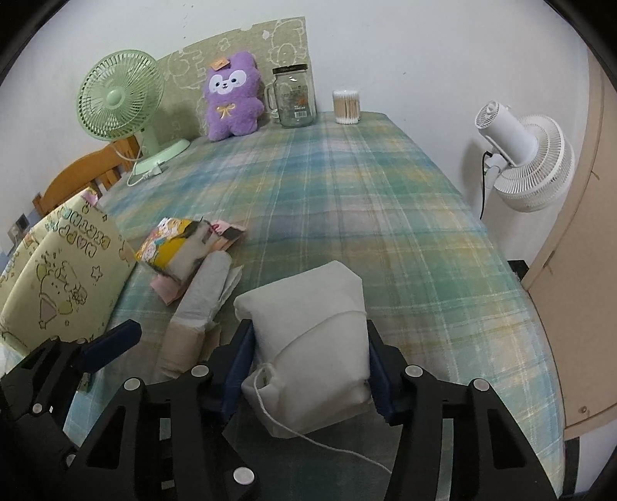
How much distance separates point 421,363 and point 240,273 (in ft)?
0.435

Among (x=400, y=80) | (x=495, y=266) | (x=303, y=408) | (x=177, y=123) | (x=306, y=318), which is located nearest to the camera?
(x=303, y=408)

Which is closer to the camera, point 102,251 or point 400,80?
point 102,251

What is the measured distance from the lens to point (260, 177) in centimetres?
28.6

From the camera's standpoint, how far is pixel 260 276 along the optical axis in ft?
0.565

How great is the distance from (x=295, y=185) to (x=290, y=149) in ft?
0.418

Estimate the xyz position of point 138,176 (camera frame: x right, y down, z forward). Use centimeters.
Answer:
(-40.2, -21.1, 43.3)

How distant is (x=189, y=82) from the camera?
428 mm

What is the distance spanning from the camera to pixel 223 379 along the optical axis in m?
0.073

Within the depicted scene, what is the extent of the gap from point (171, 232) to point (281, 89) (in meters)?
0.392

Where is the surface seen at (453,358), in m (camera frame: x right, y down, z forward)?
(0.085, 0.054, 0.111)

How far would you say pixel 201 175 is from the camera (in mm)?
330

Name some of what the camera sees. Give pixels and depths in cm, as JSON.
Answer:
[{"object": "white cloth pouch", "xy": [312, 339], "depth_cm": 9.1}]

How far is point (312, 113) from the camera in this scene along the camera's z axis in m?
0.428

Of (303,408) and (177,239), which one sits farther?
(177,239)

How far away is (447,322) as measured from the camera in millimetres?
126

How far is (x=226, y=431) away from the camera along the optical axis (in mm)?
100

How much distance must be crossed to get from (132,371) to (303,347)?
13.9 cm
